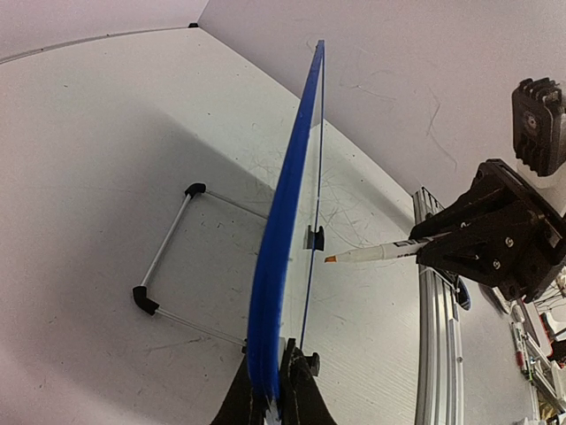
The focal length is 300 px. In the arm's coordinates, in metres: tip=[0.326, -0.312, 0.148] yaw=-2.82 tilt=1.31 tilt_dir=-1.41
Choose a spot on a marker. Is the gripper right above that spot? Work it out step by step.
Marker: at (403, 248)
Spot straight below the gripper: (172, 403)
Offset right in the picture ≈ 0.081 m
Offset up in the picture ≈ 0.073 m
Picture right, in the arm's axes = (cos(yaw), sin(yaw)) = (cos(-2.82), sin(-2.82)) = (-0.949, -0.316)
Picture up, in the arm's axes = (-sin(yaw), cos(yaw)) = (0.316, -0.949)
Move = offset right × picture right + offset up × picture up = 0.081 × (-0.949, -0.316) + 0.073 × (0.316, -0.949) = (-0.054, -0.095) m
Goal = tip + move = (0.326, -0.312) + (-0.054, -0.095) = (0.272, -0.407) m
Length of the move = √((-0.054)² + (-0.095)²) = 0.109 m
Lined up (within 0.02 m)? 0.109 ≥ 0.02, so no
